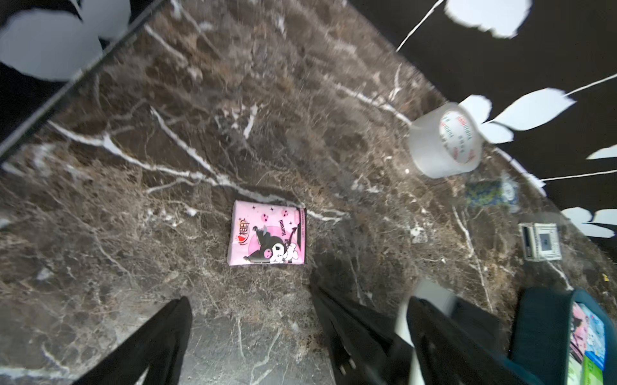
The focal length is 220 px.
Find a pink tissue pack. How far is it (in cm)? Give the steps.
Location: (268, 229)
Opposite edges: (231, 232), (305, 240)
Size in pixels = sqrt((305 - 231)**2 + (240 - 232)**2) = 74 px
Real size ~ 6.9 cm
Depth = focal length * real size / size in pixels = 220 * 6.9 / 74 = 20.5 cm
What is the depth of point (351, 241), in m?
0.265
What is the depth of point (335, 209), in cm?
26.4
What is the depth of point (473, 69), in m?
0.365
